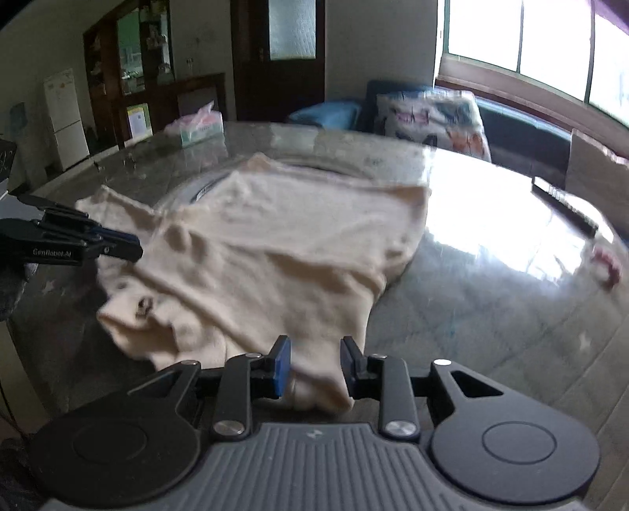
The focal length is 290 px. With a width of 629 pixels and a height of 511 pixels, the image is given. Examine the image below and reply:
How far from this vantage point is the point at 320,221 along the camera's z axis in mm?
321

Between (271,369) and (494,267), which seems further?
(494,267)

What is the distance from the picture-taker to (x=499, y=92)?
1.701 m

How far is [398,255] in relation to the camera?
264 millimetres

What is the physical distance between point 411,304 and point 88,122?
538.2cm

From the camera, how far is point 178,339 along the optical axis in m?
0.180

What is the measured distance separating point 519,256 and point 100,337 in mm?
439

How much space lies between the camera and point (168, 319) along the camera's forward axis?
190 millimetres

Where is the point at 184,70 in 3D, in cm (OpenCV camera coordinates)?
(-129.0, -200.6, 219.1)

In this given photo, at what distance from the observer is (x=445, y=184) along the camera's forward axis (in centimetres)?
41.2

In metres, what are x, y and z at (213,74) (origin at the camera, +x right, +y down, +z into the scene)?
(-0.898, -1.766, 2.056)

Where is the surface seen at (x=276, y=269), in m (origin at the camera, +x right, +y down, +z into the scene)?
(-0.033, -0.002, 0.253)

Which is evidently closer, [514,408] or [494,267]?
[514,408]

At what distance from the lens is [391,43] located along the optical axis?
4.845 ft

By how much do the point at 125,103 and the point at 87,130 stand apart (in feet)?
8.198

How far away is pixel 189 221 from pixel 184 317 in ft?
0.525

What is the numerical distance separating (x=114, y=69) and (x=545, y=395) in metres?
5.200

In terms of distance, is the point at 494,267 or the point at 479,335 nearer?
the point at 479,335

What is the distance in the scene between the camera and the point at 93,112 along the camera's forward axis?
10.550 ft

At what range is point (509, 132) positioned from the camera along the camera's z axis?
4.424 ft

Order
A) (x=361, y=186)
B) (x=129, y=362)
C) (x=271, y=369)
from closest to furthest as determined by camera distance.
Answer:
1. (x=271, y=369)
2. (x=129, y=362)
3. (x=361, y=186)

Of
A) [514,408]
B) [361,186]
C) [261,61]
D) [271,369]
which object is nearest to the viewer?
[514,408]

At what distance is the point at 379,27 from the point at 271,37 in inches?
43.84
